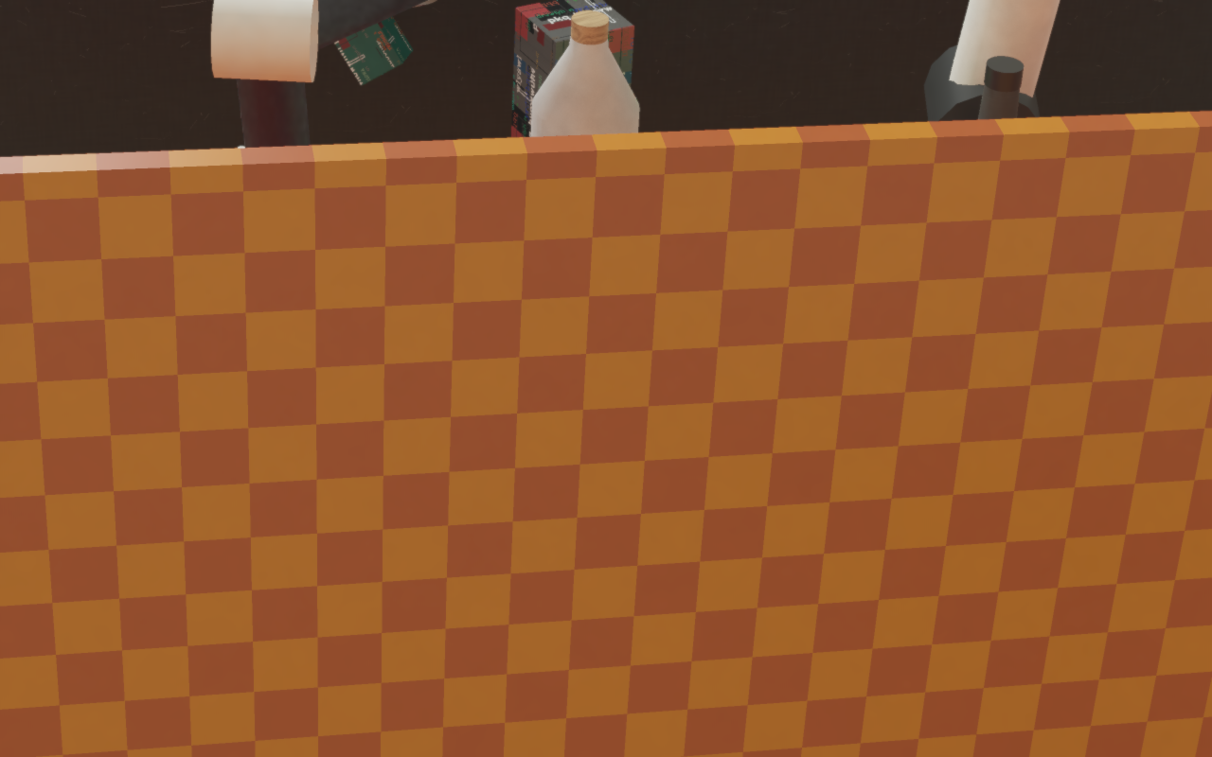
- closer: pixel [142, 62] or pixel [1024, 76]: Pixel [1024, 76].
- point-to-point distance pixel [624, 348]–pixel [227, 12]: 0.47 meters.
- pixel [227, 12]/pixel [624, 348] closer to camera: Pixel [624, 348].
- pixel [855, 397] to pixel [357, 177] dist: 0.37 meters.
